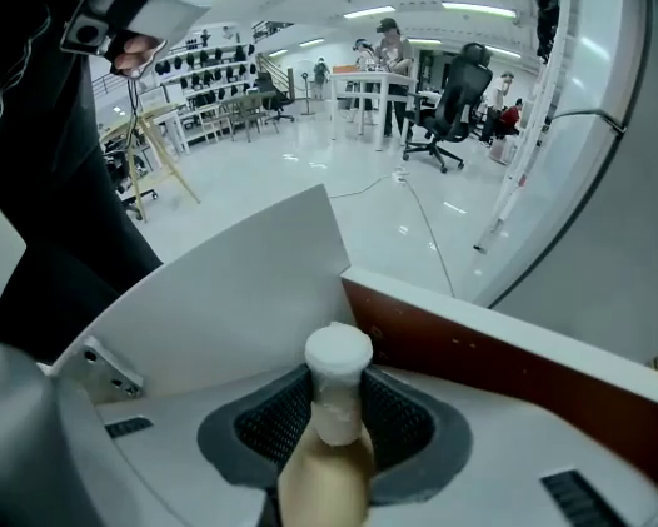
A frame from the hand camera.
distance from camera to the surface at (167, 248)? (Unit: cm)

95.8 centimeters

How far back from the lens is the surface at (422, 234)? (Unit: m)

0.949 meters

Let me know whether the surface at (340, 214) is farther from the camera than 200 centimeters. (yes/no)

no

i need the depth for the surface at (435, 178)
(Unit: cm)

137.4 centimeters

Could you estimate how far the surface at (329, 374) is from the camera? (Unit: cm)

9.1 centimeters

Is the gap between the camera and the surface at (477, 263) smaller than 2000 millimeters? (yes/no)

yes

